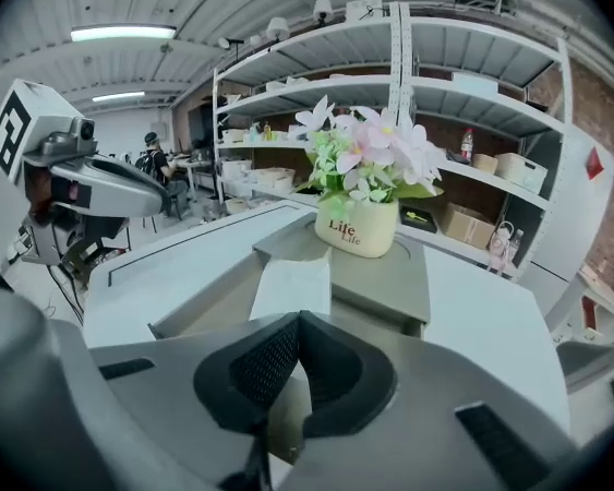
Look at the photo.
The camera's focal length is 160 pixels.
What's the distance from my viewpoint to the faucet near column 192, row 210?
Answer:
I don't see any faucet in this image.
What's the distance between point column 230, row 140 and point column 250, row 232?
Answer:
166 cm.
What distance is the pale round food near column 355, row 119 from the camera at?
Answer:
I don't see a pale round food.
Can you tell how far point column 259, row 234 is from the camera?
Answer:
36 cm.
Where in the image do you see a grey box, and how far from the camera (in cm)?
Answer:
column 194, row 304, 16 cm
